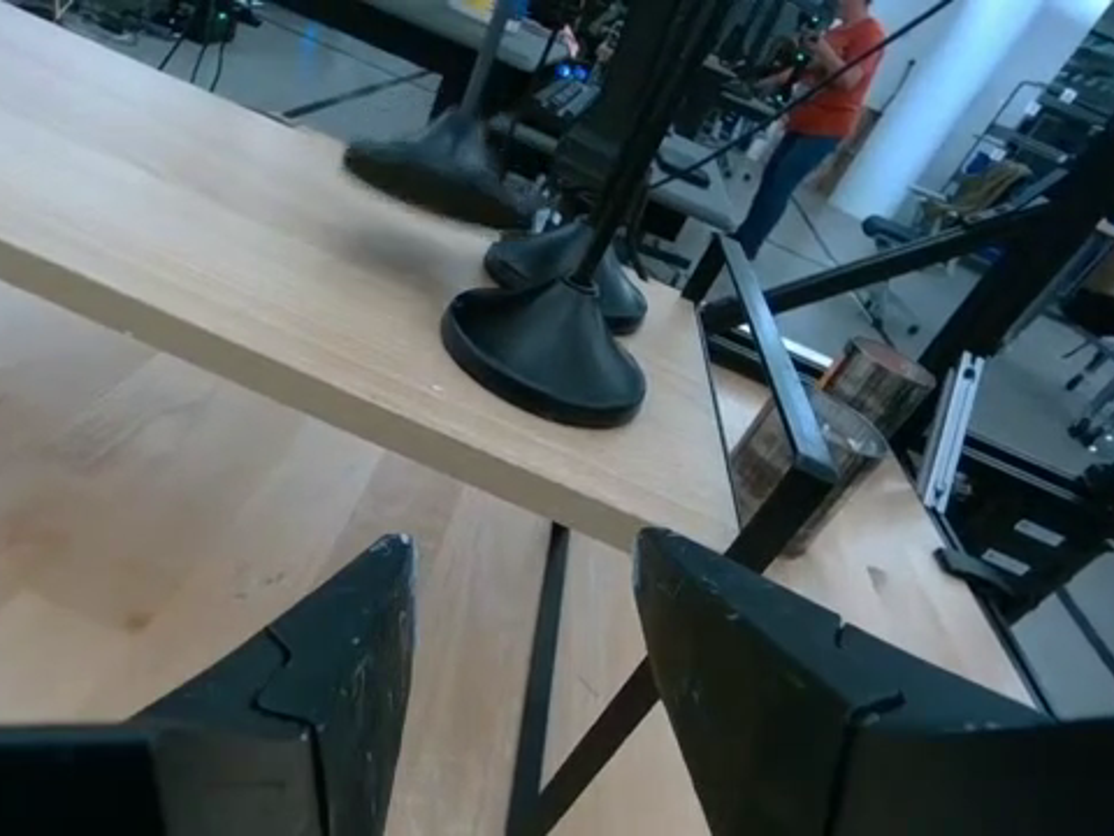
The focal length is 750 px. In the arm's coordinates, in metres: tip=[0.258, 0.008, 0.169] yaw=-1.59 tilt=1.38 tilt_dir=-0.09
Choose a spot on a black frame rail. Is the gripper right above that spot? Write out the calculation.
Black frame rail: pixel (539, 804)
Where the gripper would land: below the picture
Gap right in the picture ≈ 0.081 m
Gap up in the picture ≈ 0.069 m
Picture right, in the arm's axes = (cos(yaw), sin(yaw)) = (cos(-1.59), sin(-1.59)) = (-0.019, -1.000)
Picture up, in the arm's axes = (-sin(yaw), cos(yaw)) = (1.000, -0.019)
Move = gap right · picture right + gap up · picture up = 0.081 · (-0.019, -1.000) + 0.069 · (1.000, -0.019) = (0.067, -0.082) m
Target = tip + move = (0.258, 0.008) + (0.067, -0.082) = (0.325, -0.074) m
Distance to move = √(0.067² + (-0.082)²) = 0.106 m
Lined up (within 0.02 m)? 0.106 ≥ 0.02, so no
